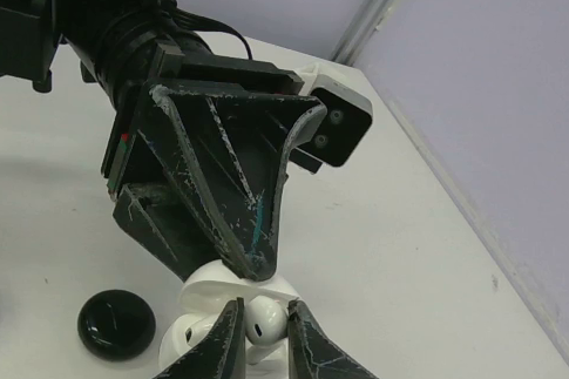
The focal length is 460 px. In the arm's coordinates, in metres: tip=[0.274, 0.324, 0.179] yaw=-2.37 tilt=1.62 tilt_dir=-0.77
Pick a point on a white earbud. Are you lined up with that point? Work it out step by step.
White earbud: pixel (265, 313)
Where the gripper would land if it went straight down: (268, 309)
Gap right in the picture ≈ -0.005 m
Gap up in the picture ≈ -0.006 m
Picture right, in the arm's axes = (cos(yaw), sin(yaw)) = (cos(-2.37), sin(-2.37)) = (-0.717, -0.697)
Picture up, in the arm's axes = (-sin(yaw), cos(yaw)) = (0.697, -0.717)
Move = gap right · picture right + gap up · picture up = -0.005 · (-0.717, -0.697) + (-0.006) · (0.697, -0.717) = (-0.001, 0.008) m
Goal = tip + move = (0.274, 0.324) + (-0.001, 0.008) = (0.273, 0.332) m
Distance to move = √((-0.001)² + 0.008²) = 0.008 m
Lined up (within 0.02 m)? 0.008 < 0.02, so yes
